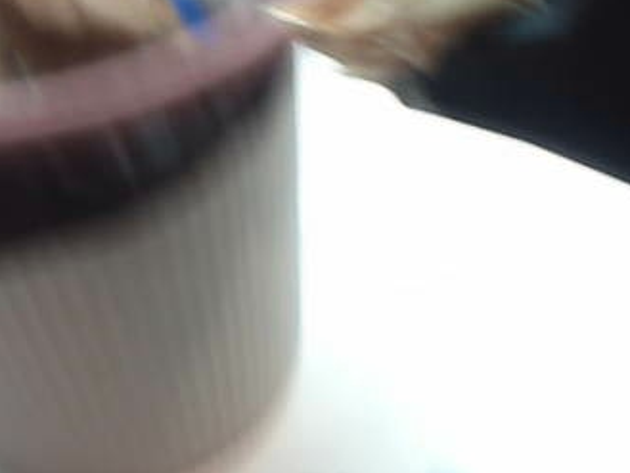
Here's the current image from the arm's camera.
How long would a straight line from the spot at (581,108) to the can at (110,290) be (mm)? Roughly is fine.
Estimated: 220 mm.
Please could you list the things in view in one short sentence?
There is a ribbed, rounded container, a bright surface, a dark area at the top right, and some blurry tan and blue items near the top.
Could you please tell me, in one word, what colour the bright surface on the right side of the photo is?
White
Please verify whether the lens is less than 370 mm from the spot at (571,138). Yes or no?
Yes
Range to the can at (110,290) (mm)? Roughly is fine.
Estimated at 353 mm.
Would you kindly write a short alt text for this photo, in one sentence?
A blurry close-up of a ribbed, rounded container with a dark band and a pinkish rim on a bright surface.
